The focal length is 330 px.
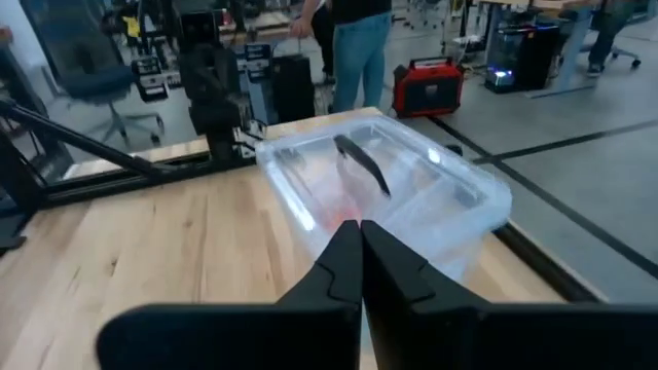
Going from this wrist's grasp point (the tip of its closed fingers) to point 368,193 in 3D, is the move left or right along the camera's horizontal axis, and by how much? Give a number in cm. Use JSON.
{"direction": "right", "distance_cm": 2.9}

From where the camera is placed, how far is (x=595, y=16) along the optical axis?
9.699 ft

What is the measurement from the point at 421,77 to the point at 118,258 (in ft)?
8.223

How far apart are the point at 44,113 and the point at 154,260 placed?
155.1cm

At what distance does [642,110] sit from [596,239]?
184.8 centimetres

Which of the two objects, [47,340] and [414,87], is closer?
[47,340]

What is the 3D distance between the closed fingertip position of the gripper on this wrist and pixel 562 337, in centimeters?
7.5

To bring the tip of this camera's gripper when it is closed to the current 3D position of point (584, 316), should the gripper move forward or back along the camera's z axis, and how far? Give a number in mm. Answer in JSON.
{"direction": "back", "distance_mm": 74}

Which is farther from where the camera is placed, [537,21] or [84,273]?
[537,21]

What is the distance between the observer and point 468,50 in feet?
12.779

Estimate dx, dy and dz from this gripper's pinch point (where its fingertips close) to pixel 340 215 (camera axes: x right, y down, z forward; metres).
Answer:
(0.000, 0.008, 0.191)

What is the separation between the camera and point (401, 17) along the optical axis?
522.3 cm

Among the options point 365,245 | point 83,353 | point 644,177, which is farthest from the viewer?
point 644,177

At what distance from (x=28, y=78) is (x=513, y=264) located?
197.2 cm

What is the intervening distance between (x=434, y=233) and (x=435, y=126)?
2589mm

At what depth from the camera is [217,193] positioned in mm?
623

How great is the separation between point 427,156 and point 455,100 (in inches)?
103.18

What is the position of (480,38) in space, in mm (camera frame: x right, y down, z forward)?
(1755, -1696, 3850)

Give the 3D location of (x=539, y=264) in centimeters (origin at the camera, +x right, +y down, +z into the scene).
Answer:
(26.6, 10.1, 42.1)

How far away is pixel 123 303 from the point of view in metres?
0.429

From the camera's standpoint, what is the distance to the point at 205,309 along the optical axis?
3.4cm

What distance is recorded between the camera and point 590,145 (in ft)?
7.475

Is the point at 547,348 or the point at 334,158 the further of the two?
the point at 334,158

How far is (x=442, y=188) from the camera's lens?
1.046ft

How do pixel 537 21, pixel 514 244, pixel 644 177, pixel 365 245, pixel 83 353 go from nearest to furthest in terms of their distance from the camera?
pixel 365 245
pixel 83 353
pixel 514 244
pixel 644 177
pixel 537 21

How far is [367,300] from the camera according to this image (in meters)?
0.091

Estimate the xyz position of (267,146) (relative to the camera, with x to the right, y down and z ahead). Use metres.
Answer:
(-0.076, -0.048, 0.416)
